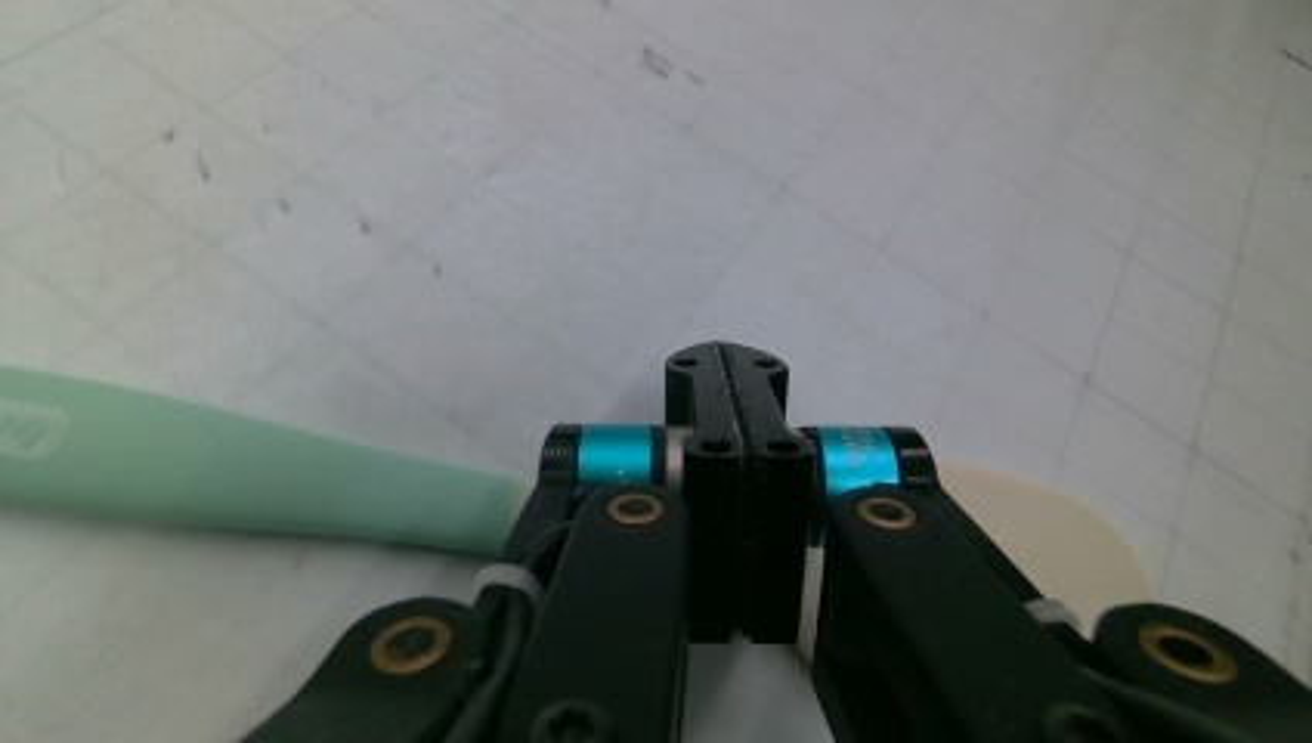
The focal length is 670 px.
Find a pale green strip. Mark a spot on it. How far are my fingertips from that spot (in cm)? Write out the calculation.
Where the fingertips would meet: at (713, 416), depth ≈ 11.4 cm
Pale green strip: at (230, 465), depth ≈ 9.5 cm
Forward = object depth - fingertip depth = 9.5 - 11.4 = -1.9 cm
Right of the fingertips ≈ -7.0 cm
Down from the fingertips ≈ 0.6 cm
Distance = √(forward² + right² + down²) = √((-1.9)² + (-7.0)² + 0.6²) = 7.3 cm
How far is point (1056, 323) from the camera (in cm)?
13.9
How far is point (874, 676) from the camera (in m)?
0.065
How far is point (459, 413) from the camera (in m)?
0.108
